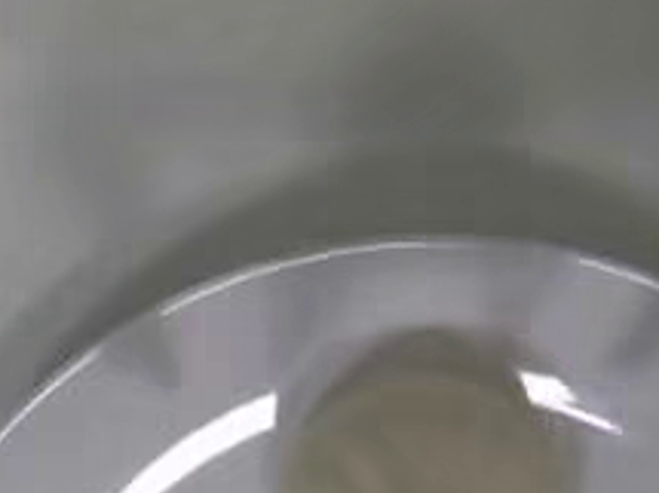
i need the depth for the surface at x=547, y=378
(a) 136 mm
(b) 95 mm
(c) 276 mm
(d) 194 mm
(c) 276 mm
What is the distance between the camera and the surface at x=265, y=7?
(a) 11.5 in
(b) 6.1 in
(a) 11.5 in
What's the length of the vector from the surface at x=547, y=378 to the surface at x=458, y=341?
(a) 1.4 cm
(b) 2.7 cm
(b) 2.7 cm
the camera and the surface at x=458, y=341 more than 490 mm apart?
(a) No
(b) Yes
(a) No
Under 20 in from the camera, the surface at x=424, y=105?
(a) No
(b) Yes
(b) Yes
